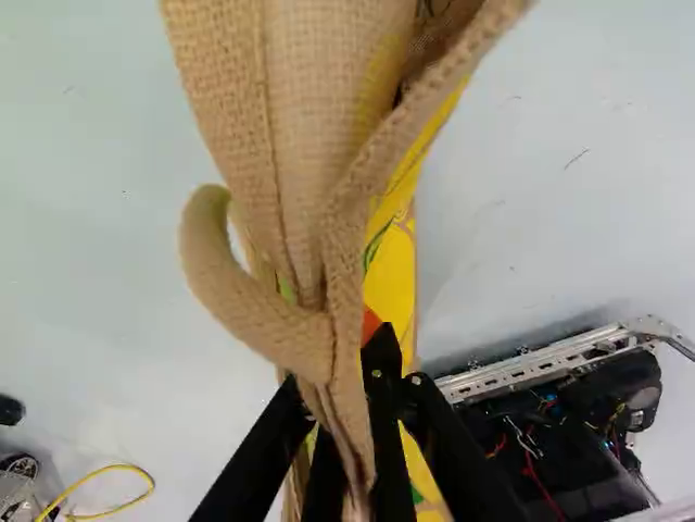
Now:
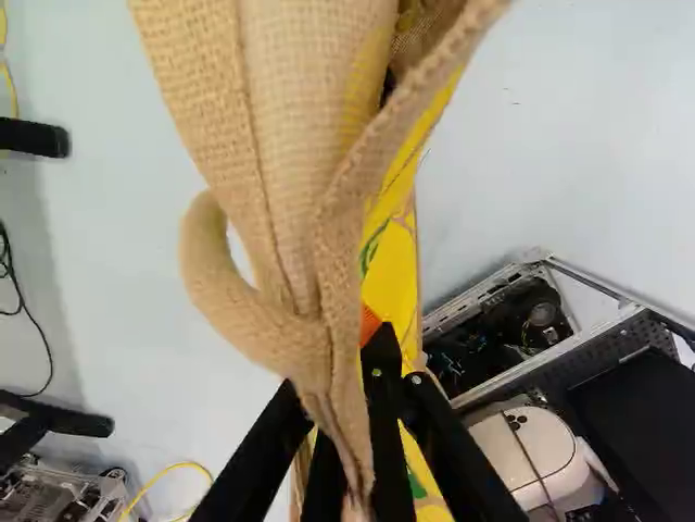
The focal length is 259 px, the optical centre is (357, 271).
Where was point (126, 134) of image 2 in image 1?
out of view
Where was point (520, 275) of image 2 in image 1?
[629, 345]
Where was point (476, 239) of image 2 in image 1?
[577, 283]
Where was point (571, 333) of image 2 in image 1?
[654, 421]
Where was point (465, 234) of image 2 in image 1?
[569, 274]
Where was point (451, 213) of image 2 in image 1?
[567, 245]
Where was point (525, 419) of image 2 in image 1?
out of view
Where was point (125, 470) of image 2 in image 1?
[35, 459]
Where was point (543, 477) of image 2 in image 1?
out of view
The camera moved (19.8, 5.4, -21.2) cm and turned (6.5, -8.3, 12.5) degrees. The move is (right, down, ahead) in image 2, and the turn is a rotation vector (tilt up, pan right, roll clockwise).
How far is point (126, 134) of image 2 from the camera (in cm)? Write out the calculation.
Same point in image 1: out of view, so can't triangulate
Estimated depth: about 56.3 cm
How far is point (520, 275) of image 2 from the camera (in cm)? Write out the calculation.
Same point in image 1: (629, 345)
Lens distortion: too large to triangulate
Estimated depth: about 57.3 cm
